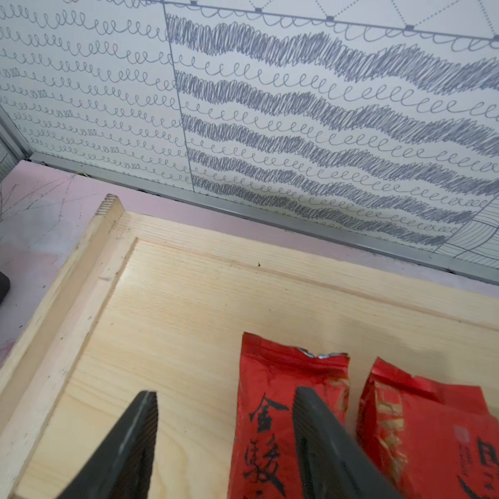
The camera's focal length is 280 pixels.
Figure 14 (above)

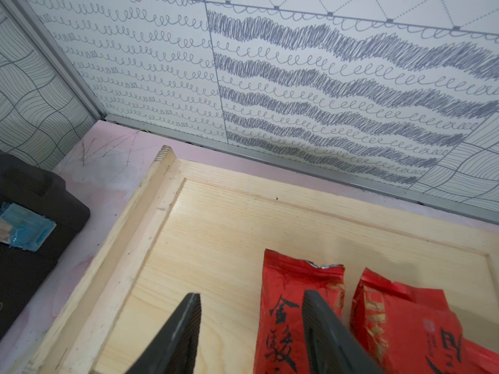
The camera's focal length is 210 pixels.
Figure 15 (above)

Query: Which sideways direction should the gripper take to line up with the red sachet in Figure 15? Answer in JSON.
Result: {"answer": "right"}
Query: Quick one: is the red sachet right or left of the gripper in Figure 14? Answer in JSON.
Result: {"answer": "right"}
